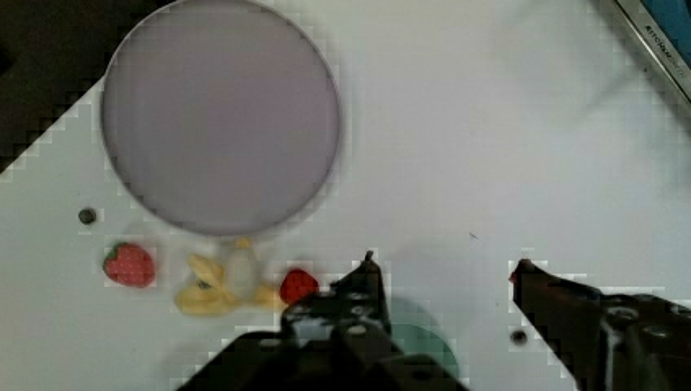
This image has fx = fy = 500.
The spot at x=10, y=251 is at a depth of 20.6 in.
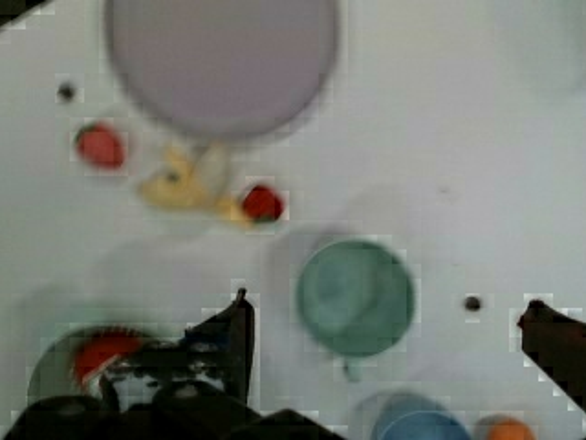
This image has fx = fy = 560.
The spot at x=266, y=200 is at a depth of 23.7 in.
